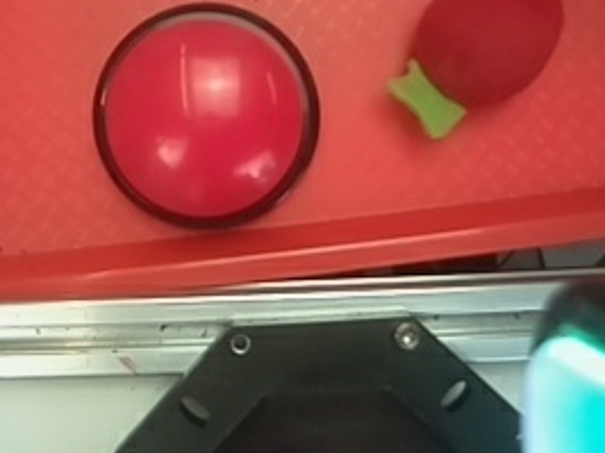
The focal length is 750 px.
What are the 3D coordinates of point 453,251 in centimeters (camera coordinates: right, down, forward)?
(5.9, 1.0, 30.1)

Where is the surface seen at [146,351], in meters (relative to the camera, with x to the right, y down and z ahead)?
(-0.060, 0.049, 0.296)

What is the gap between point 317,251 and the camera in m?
0.296

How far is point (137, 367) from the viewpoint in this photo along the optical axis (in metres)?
0.296

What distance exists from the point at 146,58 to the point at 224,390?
0.124 m

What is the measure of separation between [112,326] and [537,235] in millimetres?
171

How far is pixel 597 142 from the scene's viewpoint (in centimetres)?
31.1

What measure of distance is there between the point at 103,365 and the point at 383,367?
10.8 cm

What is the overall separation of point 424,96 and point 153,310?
133mm

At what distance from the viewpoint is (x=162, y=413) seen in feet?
0.913

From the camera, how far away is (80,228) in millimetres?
299

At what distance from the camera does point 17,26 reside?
0.289 meters

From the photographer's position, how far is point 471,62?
27.3cm

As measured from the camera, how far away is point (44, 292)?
0.953ft

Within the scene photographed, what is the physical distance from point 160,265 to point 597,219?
173 millimetres

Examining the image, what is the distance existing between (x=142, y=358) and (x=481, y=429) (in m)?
0.129

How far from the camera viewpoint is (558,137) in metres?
0.309

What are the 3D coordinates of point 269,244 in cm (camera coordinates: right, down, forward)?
(-1.3, 0.7, 29.7)
